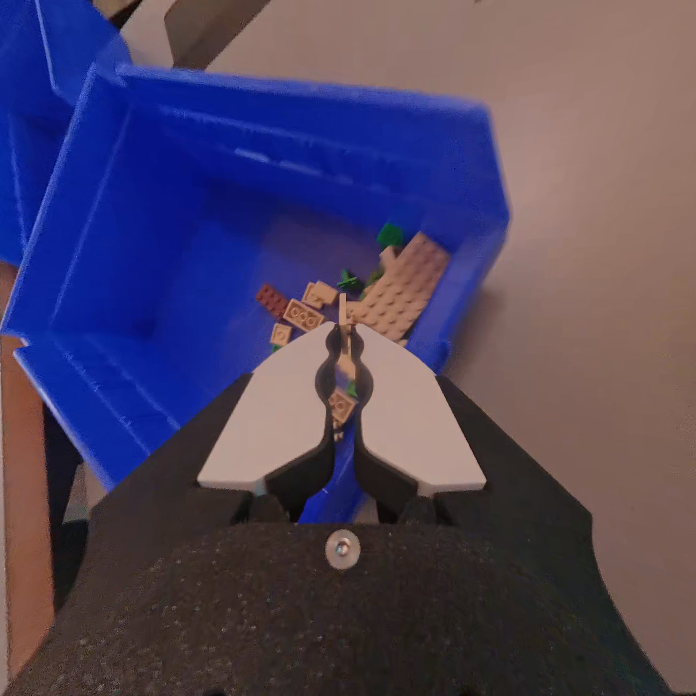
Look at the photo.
the spot at (335,235) camera depth: 22.5 centimetres
depth reading for the spot at (281,231): 24.8 centimetres
depth to the spot at (15,411): 31.0 centimetres
depth of the spot at (6,63): 38.0 centimetres
dist the spot at (447,645) to the spot at (6,63): 70.2 centimetres
depth of the spot at (342,3): 24.8 centimetres
line length the spot at (281,231) to the spot at (15,411): 34.6 centimetres
